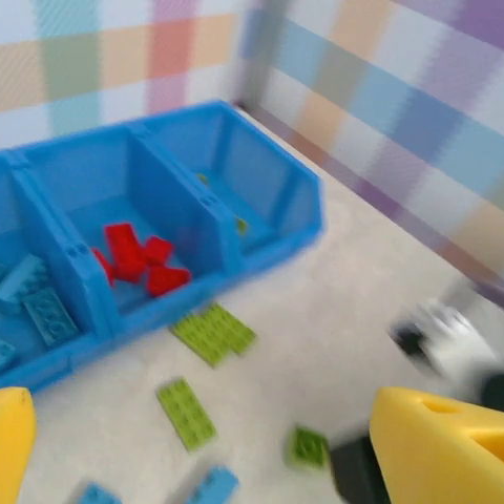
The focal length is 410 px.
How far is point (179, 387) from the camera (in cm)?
40.8
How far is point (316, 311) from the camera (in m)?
0.515
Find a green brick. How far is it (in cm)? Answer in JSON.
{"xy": [177, 399], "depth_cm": 40.2}
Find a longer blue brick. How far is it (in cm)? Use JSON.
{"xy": [28, 277], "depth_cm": 43.9}
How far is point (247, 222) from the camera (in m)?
0.601
